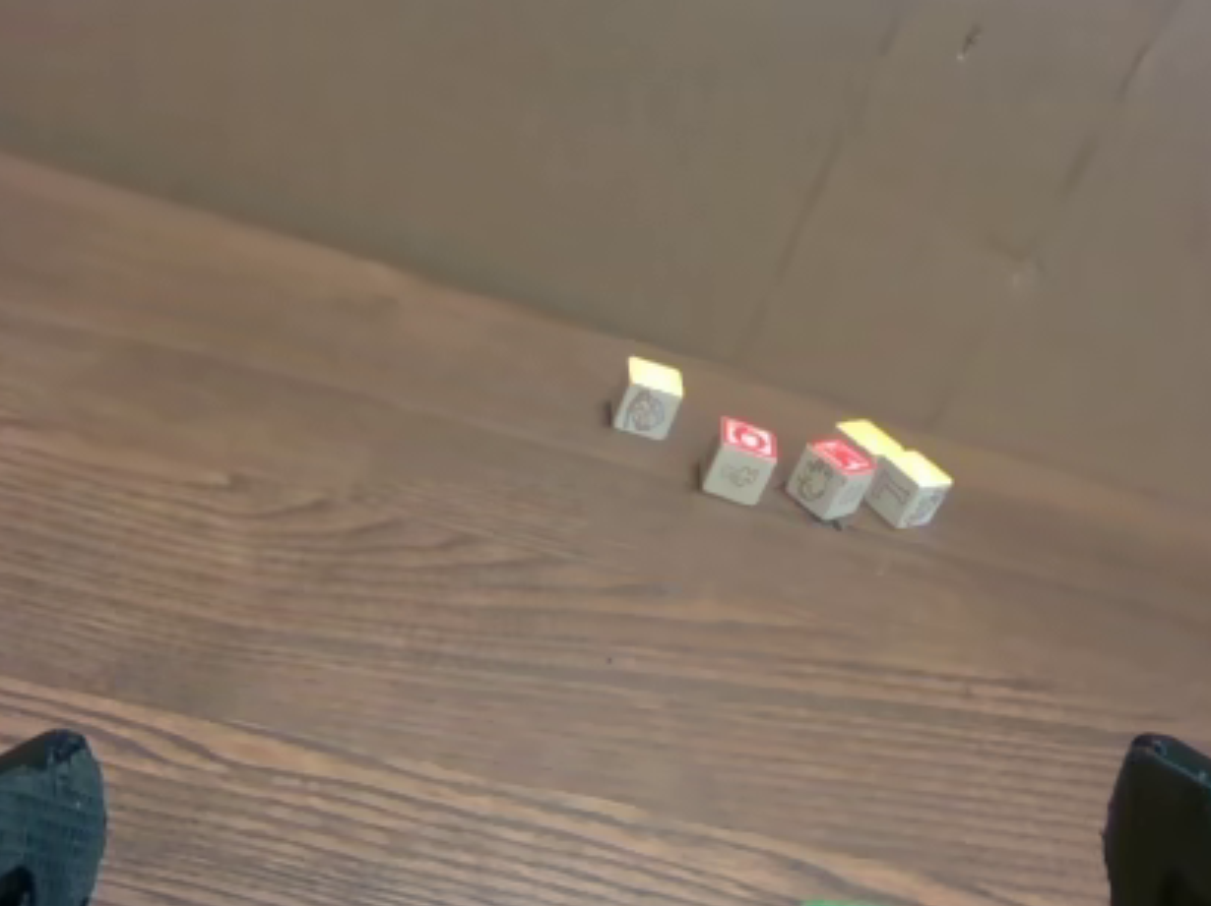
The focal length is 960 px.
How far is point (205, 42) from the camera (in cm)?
55.4
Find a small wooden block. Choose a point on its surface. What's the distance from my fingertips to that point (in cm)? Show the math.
Where the fingertips would meet: at (582, 787), depth: about 9.5 cm
Small wooden block: at (834, 473), depth: about 49.5 cm
Forward = object depth - fingertip depth = 49.5 - 9.5 = 40.0 cm
Right of the fingertips: about 12.6 cm
Down from the fingertips: about -2.1 cm
Total distance = sqrt(forward^2 + right^2 + down^2) = sqrt(40.0^2 + 12.6^2 + (-2.1)^2) = 42.0 cm
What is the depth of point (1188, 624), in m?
0.54
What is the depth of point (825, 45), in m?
0.54
